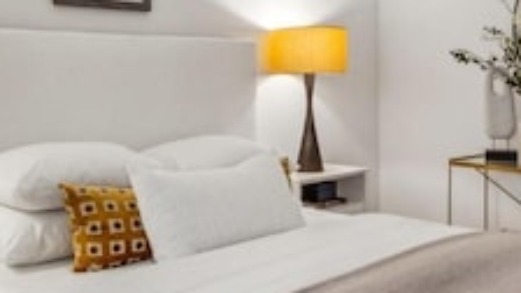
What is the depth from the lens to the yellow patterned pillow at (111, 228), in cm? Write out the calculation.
Opposite edges: (61, 185), (151, 258)
Real span across the line of sight ≈ 36.0 cm
Apparent span = sqrt((151 - 61)^2 + (258 - 185)^2) = 116 px
Focal length ≈ 710 px
Depth = focal length * real span / apparent span = 710 * 36.0 / 116 = 220.3 cm
